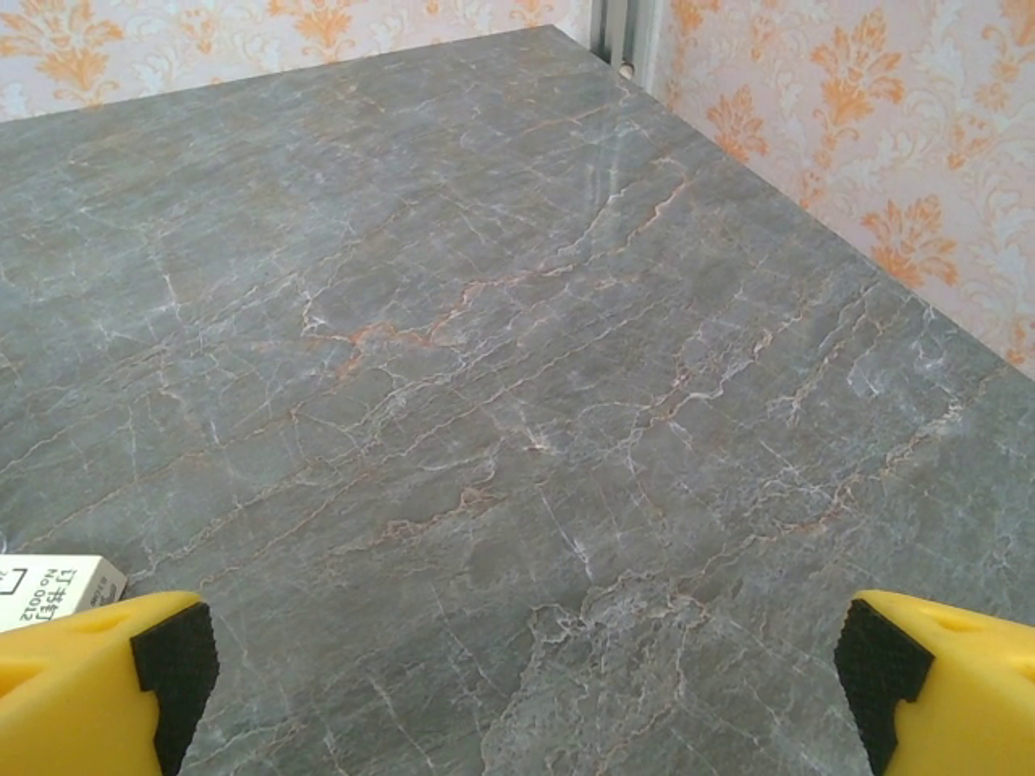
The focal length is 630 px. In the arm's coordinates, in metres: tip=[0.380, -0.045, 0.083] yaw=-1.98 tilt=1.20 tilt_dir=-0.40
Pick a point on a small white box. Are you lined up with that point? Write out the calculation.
Small white box: at (49, 590)
Going straight down, the gripper lands at: (536, 742)
Gap right in the image ≈ -0.119 m
Gap up in the image ≈ 0.030 m
Image right, in the arm's axes = (cos(yaw), sin(yaw)) = (cos(-1.98), sin(-1.98)) = (-0.398, -0.917)
Image up, in the arm's axes = (-sin(yaw), cos(yaw)) = (0.917, -0.398)
Move = gap right · image right + gap up · image up = -0.119 · (-0.398, -0.917) + 0.030 · (0.917, -0.398) = (0.075, 0.097) m
New position = tip + move = (0.380, -0.045) + (0.075, 0.097) = (0.455, 0.052) m
Distance to move = √(0.075² + 0.097²) = 0.123 m
Lined up (within 0.02 m)? 0.123 ≥ 0.02, so no
